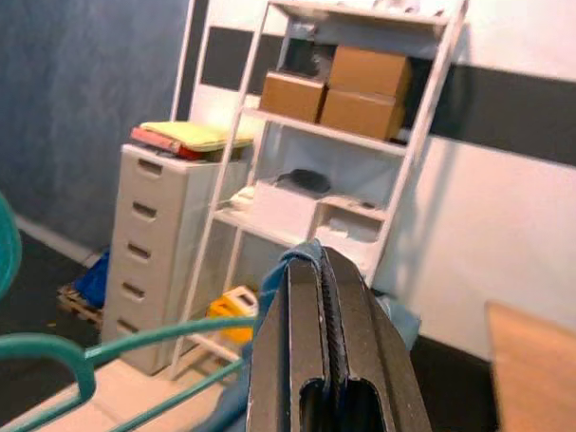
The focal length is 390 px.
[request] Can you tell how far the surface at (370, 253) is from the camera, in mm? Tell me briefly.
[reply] Around 1031 mm.
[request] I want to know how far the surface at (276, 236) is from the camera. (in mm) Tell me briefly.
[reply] The camera is 1083 mm from the surface at (276, 236).
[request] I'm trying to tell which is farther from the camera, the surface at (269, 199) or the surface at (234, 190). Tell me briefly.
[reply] The surface at (234, 190), I'd say.
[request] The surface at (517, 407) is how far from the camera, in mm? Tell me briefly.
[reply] About 485 mm from the camera.
